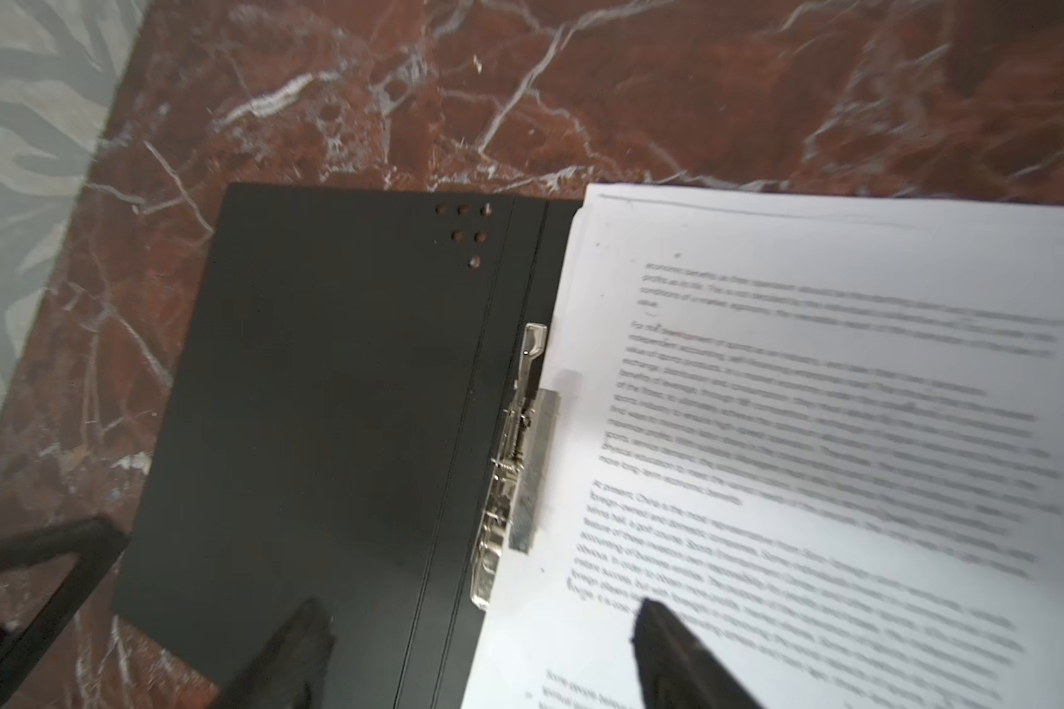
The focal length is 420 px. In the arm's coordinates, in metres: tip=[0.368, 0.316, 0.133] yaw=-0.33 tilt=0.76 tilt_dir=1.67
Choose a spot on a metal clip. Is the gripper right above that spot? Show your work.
Metal clip: pixel (519, 462)
Where the gripper would land: (564, 542)
Offset right in the image: about -0.021 m
Offset up in the image: about 0.035 m
Image right, in the arm's axes = (cos(yaw), sin(yaw)) = (cos(-0.33), sin(-0.33)) = (0.946, -0.324)
Image up, in the arm's axes = (-sin(yaw), cos(yaw)) = (0.324, 0.946)
Move = offset right * image right + offset up * image up = -0.021 * (0.946, -0.324) + 0.035 * (0.324, 0.946) = (-0.009, 0.040) m
Goal = tip + move = (0.368, 0.316) + (-0.009, 0.040) = (0.359, 0.356) m
Distance to move = sqrt((-0.009)^2 + 0.040^2) = 0.041 m
Lined up (within 0.02 m)? 0.041 >= 0.02, so no
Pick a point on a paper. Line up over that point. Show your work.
Paper: pixel (820, 368)
Where the gripper would land: (564, 542)
Offset right in the image: about 0.110 m
Offset up in the image: about 0.068 m
Image right, in the arm's axes = (cos(yaw), sin(yaw)) = (cos(-0.33), sin(-0.33)) = (0.946, -0.324)
Image up, in the arm's axes = (-sin(yaw), cos(yaw)) = (0.324, 0.946)
Move = offset right * image right + offset up * image up = 0.110 * (0.946, -0.324) + 0.068 * (0.324, 0.946) = (0.126, 0.029) m
Goal = tip + move = (0.368, 0.316) + (0.126, 0.029) = (0.494, 0.345) m
Distance to move = sqrt(0.126^2 + 0.029^2) = 0.129 m
Lined up before the move (within 0.02 m)? 0.129 >= 0.02, so no
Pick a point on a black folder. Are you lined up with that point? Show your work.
Black folder: pixel (348, 378)
Where the gripper would land: (564, 542)
Offset right in the image: about -0.126 m
Offset up in the image: about 0.085 m
Image right, in the arm's axes = (cos(yaw), sin(yaw)) = (cos(-0.33), sin(-0.33)) = (0.946, -0.324)
Image up, in the arm's axes = (-sin(yaw), cos(yaw)) = (0.324, 0.946)
Move = offset right * image right + offset up * image up = -0.126 * (0.946, -0.324) + 0.085 * (0.324, 0.946) = (-0.092, 0.121) m
Goal = tip + move = (0.368, 0.316) + (-0.092, 0.121) = (0.276, 0.437) m
Distance to move = sqrt((-0.092)^2 + 0.121^2) = 0.152 m
Lined up (within 0.02 m)? 0.152 >= 0.02, so no
